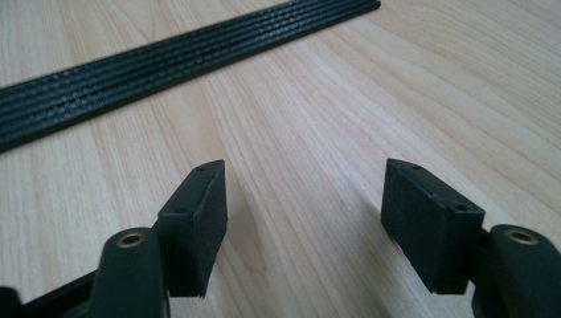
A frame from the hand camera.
Q: depth of the strip seen at column 164, row 60
A: approx. 14.9 centimetres
Q: Estimate, in the real 3D scene, the distance from the spot at pixel column 303, row 23 to the strip seen at column 164, row 60.
A: approx. 8.0 centimetres
Q: What depth would a depth sensor at the camera report for the spot at pixel column 503, row 217?
A: approx. 10.6 centimetres
Q: From the camera, how far is the spot at pixel column 360, row 135?
A: approx. 12.6 centimetres
Q: Say the depth of the spot at pixel column 20, row 131.
A: approx. 12.5 centimetres
